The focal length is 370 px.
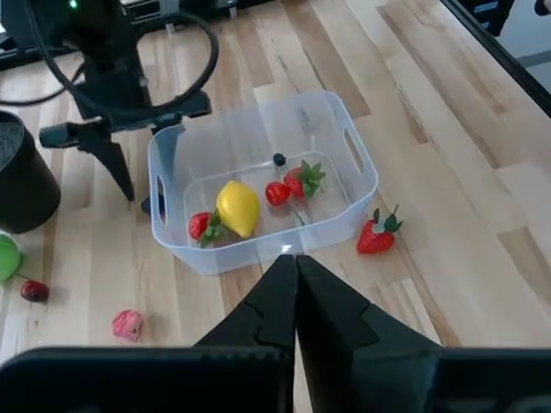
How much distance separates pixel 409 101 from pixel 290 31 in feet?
0.71

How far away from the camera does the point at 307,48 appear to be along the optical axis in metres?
0.53

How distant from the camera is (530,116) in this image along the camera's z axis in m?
0.42

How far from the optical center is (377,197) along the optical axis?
0.39 m

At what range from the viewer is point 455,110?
0.44 meters

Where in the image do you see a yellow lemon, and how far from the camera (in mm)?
[239,207], 358 mm

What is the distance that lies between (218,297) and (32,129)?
378mm

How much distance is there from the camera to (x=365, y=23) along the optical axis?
0.55m

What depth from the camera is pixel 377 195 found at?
0.39 m

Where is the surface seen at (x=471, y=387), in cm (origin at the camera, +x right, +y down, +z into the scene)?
(1.9, 1.8, 3.6)

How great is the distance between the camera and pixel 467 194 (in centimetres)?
37.6

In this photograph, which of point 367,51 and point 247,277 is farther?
point 367,51

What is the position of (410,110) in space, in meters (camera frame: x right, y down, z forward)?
(0.160, -0.114, 0.444)

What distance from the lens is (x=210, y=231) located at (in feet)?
1.22

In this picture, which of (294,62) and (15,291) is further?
(294,62)

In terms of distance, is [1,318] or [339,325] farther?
[1,318]

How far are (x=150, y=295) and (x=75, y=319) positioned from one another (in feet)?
0.25

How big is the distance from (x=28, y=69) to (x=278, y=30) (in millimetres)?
402
